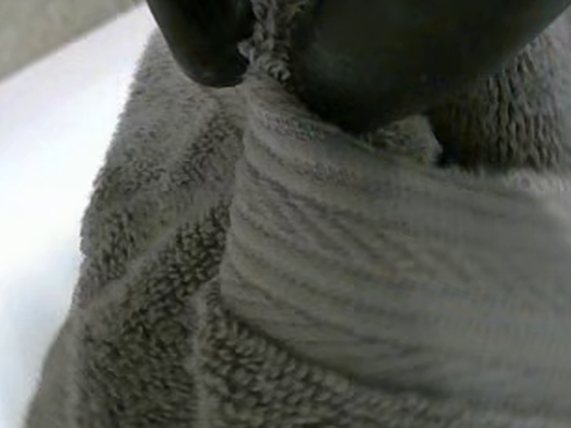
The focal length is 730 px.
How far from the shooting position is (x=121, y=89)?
0.48 meters

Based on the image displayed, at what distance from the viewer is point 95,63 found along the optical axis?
1.849 feet

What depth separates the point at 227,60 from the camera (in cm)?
13.4

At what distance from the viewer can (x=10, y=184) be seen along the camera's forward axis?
41.3cm

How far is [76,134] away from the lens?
440mm

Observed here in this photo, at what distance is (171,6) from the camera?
0.13 meters

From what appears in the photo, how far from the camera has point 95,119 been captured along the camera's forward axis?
45.1 cm

